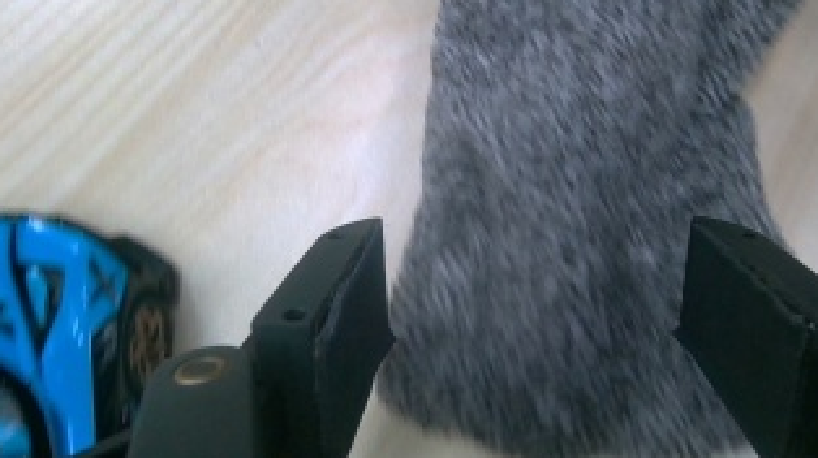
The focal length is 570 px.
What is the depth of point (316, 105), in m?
0.158
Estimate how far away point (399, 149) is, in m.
0.158
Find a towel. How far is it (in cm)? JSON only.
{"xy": [582, 173], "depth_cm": 14.6}
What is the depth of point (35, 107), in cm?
14.9
